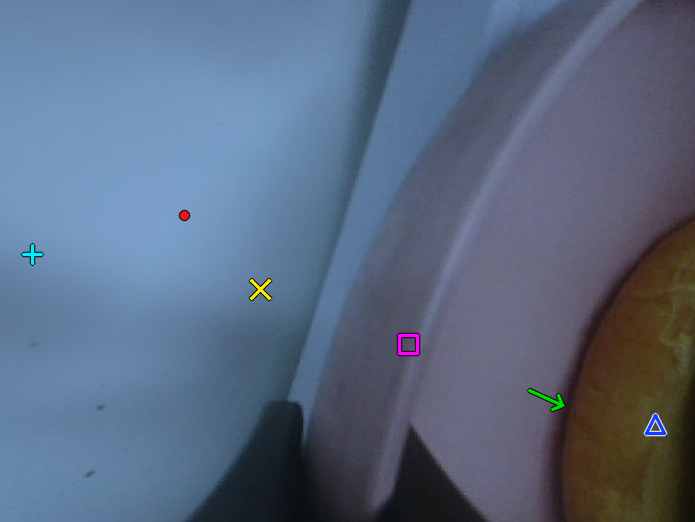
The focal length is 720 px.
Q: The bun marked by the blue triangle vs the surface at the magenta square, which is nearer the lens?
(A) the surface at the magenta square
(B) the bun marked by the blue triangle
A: A
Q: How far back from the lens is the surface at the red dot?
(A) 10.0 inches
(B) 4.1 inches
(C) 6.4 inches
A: C
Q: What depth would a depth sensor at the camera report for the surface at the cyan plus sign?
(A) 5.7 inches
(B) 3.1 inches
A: A
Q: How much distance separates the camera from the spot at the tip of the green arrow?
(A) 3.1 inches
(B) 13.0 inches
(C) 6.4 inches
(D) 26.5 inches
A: C
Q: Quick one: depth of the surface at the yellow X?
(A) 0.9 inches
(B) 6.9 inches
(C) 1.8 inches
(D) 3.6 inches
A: B
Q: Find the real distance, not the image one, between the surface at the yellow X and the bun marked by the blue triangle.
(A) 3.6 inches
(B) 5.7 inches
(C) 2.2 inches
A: A
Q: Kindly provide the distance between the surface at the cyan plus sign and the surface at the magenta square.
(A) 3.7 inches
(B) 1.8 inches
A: A
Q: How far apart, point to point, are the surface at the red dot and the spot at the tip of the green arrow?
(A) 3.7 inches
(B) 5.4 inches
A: A
